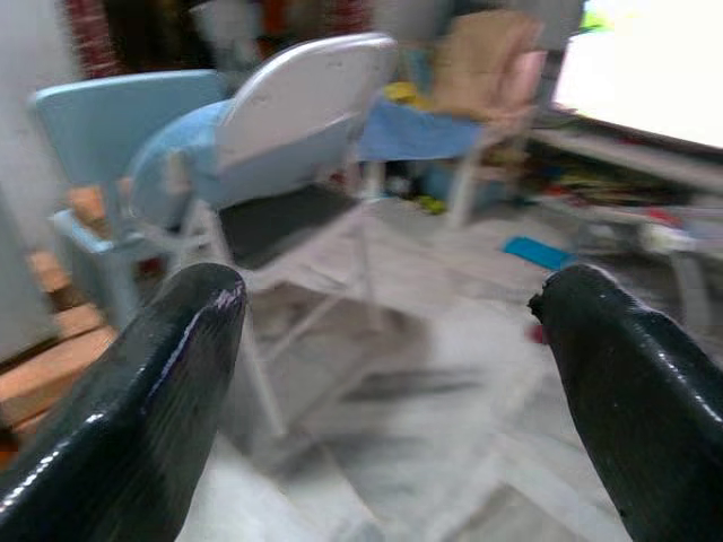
What is the distance between the camera and pixel (382, 440)?
a. 19.7 in
b. 71.4 in
c. 37.5 in

c

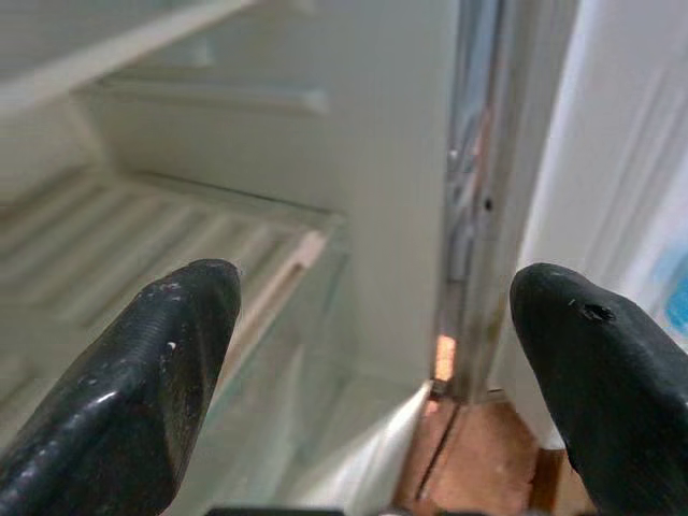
What is the distance between the camera and pixel (328, 377)?
a. 7.9 in
b. 18.8 in
c. 5.1 in
d. 12.2 in

b

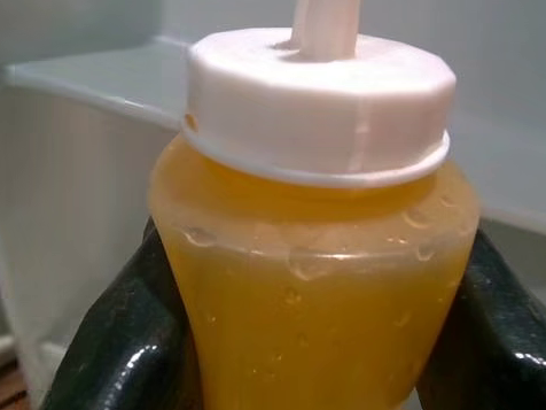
What is the distance between the camera and pixel (283, 89)?
a. 1.3 in
b. 2.1 in
c. 3.2 in
d. 0.9 in

b

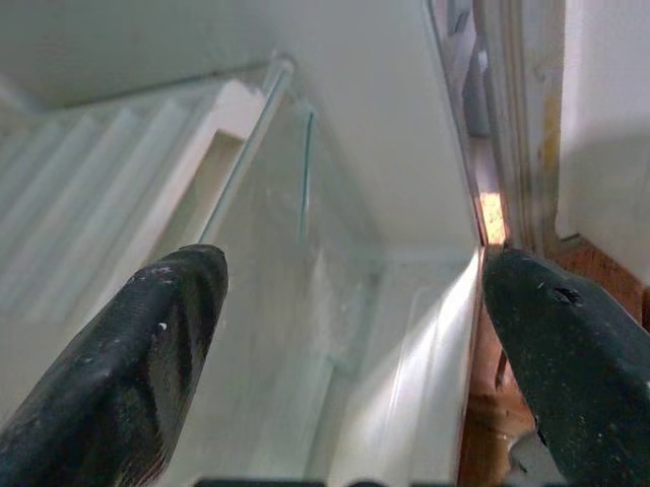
What is the distance between the camera and pixel (443, 103)?
a. 12.8 in
b. 9.0 in
c. 6.3 in
d. 18.3 in

b

